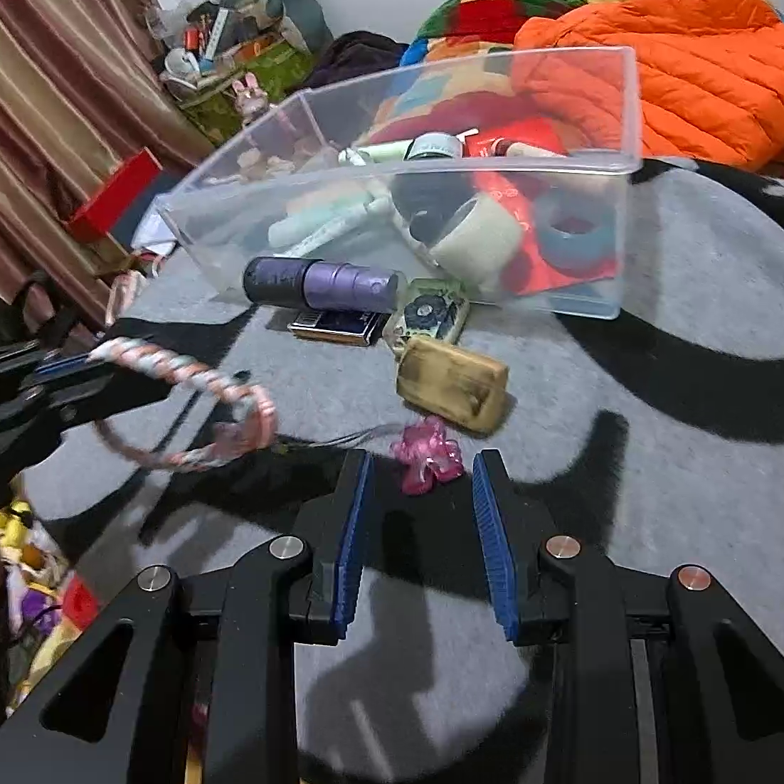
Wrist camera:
If the gripper drifted off the purple cylinder located at (321,279) and ended up over the orange jacket located at (698,70), which way did it drift, left or right?
A: left
B: right
B
If you stood in front of the camera facing into its lens, which hand would be on the side of the orange jacket located at (698,70): left or right?
A: right
B: left
B
